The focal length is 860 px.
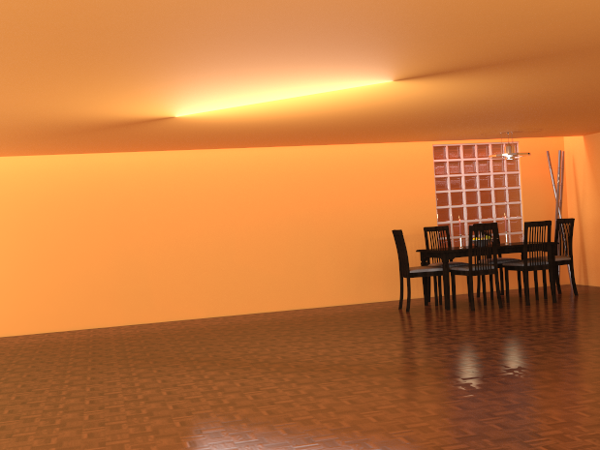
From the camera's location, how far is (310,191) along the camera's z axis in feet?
30.5

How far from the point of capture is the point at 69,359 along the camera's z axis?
262 inches

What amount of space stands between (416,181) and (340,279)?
4.58ft

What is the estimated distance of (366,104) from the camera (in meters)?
5.93

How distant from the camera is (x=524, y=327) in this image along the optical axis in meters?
6.56

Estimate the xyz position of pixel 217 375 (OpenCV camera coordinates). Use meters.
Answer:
(-0.51, 0.95, 5.40)

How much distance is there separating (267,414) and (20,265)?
16.9 ft

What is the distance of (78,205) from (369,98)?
13.6 feet

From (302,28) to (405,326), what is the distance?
4062mm

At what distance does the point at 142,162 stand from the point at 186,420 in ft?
16.7

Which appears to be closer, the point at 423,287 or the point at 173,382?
the point at 173,382

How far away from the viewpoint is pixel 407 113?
6.61 meters

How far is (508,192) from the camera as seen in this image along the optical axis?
32.3 feet

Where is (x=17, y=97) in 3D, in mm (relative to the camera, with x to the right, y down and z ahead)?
(-1551, -705, 4896)

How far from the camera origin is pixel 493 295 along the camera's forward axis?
925 centimetres

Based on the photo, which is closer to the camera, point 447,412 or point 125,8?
point 125,8

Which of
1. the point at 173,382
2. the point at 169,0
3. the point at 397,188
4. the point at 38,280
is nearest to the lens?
the point at 169,0

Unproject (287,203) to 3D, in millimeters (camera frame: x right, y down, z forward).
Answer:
(-130, -227, 9238)

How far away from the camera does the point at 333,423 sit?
3.89m

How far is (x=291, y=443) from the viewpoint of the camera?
3.59m

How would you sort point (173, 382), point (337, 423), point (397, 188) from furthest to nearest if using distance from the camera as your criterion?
point (397, 188), point (173, 382), point (337, 423)

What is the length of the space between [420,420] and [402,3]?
1.82m

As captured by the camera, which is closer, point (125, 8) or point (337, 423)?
point (125, 8)
